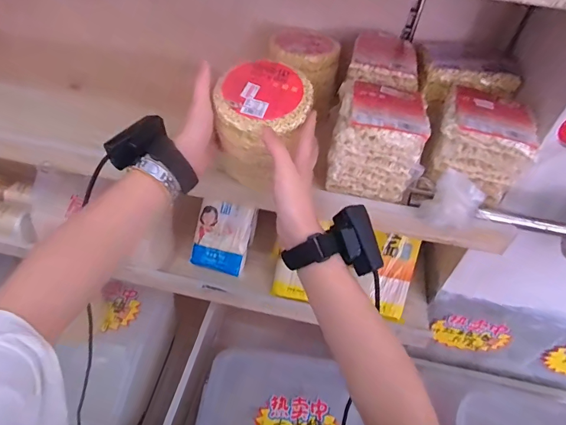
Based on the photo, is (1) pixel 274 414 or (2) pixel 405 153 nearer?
(2) pixel 405 153

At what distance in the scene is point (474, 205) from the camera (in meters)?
0.460

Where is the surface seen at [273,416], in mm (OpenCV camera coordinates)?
(-19, 395, 710)

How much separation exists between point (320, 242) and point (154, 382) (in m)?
0.739

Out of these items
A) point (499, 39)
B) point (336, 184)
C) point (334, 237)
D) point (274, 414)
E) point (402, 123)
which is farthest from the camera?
point (274, 414)

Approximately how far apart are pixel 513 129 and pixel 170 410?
757 millimetres

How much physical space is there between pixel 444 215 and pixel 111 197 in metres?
0.376

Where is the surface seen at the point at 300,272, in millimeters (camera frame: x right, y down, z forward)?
(17, 61, 379)

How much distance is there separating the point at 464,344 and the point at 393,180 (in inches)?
20.08

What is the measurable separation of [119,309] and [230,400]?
0.958 ft

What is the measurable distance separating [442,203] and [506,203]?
0.512 feet

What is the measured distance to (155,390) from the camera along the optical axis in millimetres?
891

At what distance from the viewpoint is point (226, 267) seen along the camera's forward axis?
73.7 cm

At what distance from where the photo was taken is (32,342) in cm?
27.6

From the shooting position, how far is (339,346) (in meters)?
0.366

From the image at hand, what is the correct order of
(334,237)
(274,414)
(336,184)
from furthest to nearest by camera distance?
(274,414), (336,184), (334,237)

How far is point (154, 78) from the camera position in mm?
748

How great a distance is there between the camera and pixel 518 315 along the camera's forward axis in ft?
2.355

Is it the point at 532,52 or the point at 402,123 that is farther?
the point at 532,52

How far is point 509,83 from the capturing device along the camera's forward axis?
544mm

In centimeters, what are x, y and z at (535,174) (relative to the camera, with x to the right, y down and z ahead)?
(33.6, -5.1, 51.2)

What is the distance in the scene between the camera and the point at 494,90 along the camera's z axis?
53.3 centimetres

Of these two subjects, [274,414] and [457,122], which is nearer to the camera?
[457,122]
